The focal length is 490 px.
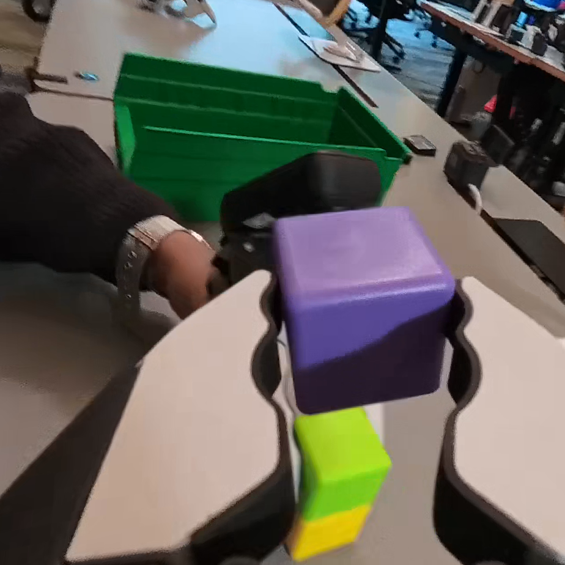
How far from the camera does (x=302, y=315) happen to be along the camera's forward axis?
11.3cm

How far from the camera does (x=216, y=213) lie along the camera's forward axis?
556 mm

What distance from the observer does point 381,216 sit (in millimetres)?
137

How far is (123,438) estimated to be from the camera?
8.3 centimetres

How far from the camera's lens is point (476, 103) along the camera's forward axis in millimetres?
3418

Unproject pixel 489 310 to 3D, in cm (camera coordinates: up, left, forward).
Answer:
(-0.6, -4.8, 10.6)

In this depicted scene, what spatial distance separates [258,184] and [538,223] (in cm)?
60.2

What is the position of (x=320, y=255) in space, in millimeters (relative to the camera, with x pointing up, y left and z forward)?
(7, -11, 123)

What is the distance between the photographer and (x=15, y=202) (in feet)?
1.243

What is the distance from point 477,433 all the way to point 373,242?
0.063m

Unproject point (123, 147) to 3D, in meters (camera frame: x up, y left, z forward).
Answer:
(0.137, 0.152, 0.547)

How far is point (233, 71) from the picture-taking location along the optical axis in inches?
25.90

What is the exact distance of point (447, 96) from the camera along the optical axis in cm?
331.4

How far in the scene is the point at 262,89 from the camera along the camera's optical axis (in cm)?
68.0
